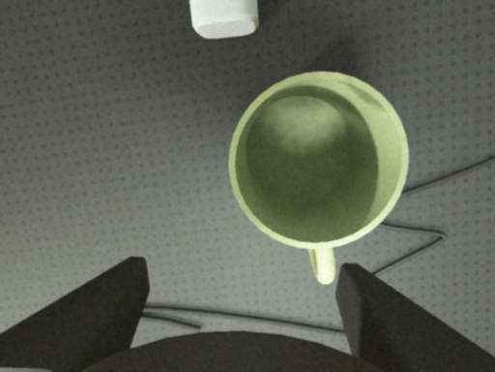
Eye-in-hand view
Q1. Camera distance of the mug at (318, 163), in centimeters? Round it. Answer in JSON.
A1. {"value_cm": 23}

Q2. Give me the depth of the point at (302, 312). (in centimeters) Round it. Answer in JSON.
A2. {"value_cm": 26}

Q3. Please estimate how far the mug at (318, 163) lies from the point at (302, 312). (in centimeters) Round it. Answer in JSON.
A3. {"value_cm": 13}

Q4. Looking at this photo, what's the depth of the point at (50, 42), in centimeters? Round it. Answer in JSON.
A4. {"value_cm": 23}

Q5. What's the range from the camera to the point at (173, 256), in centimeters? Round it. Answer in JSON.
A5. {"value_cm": 26}

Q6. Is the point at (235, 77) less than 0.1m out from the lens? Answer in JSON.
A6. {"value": false}

